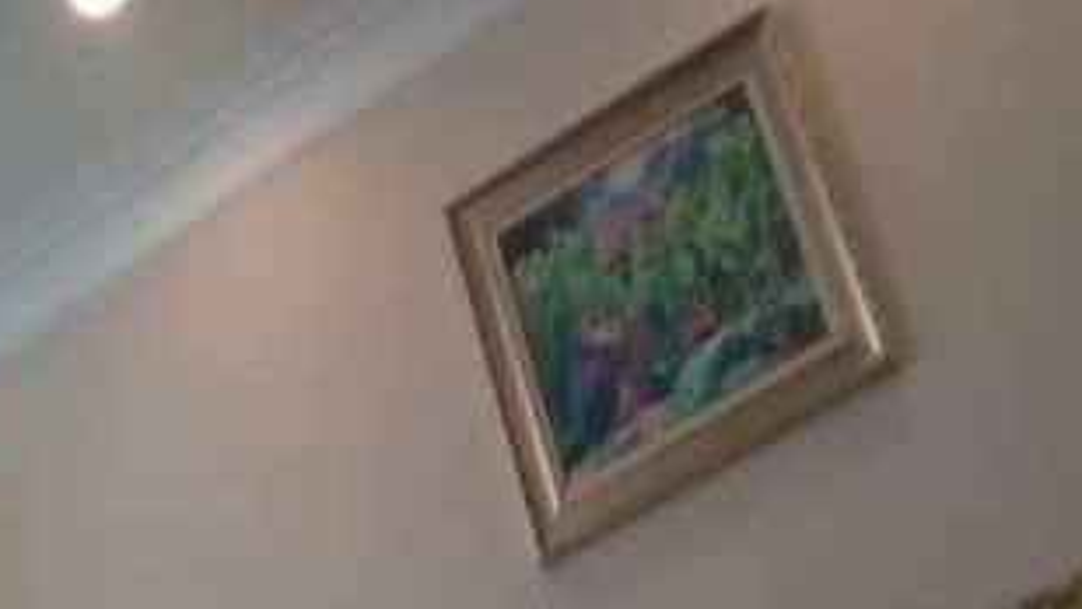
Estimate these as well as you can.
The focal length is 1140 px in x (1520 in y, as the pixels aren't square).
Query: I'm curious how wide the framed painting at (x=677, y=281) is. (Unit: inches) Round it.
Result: Probably around 31 in.
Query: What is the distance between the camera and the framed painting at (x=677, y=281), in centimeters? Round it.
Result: Roughly 244 cm from the viewpoint.
